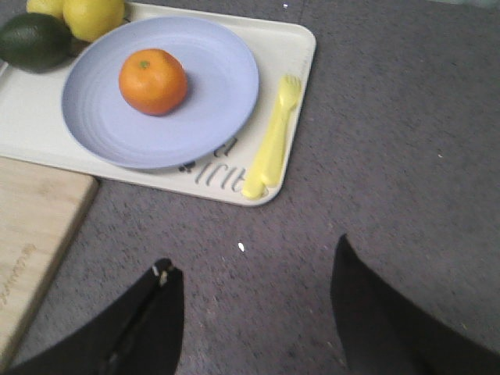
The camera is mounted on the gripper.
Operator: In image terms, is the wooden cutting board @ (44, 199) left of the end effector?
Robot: yes
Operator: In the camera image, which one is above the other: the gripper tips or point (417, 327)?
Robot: the gripper tips
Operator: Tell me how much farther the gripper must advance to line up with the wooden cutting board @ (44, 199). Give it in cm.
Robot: 26.7 cm
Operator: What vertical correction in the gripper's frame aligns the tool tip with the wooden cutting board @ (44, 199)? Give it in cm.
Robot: 9.0 cm down
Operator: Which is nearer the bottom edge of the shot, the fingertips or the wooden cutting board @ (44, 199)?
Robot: the fingertips
